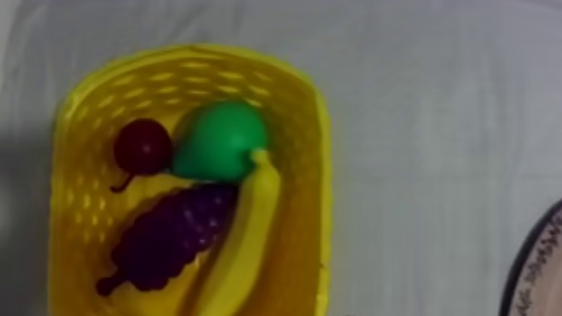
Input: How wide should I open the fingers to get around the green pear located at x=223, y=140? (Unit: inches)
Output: 2.3
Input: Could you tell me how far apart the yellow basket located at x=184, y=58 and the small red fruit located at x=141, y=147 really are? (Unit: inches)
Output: 3.2
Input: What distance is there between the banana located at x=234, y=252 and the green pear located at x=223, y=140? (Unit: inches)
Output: 3.4
